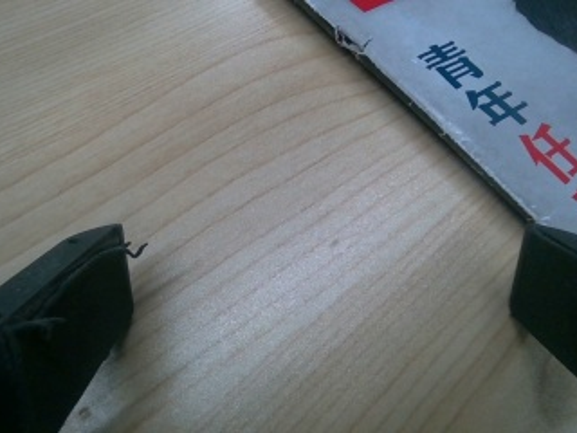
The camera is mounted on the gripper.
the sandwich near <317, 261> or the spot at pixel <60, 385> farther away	No sandwich visible
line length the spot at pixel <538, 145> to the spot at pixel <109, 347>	12cm
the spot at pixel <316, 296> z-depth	10cm
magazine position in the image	<529, 100>
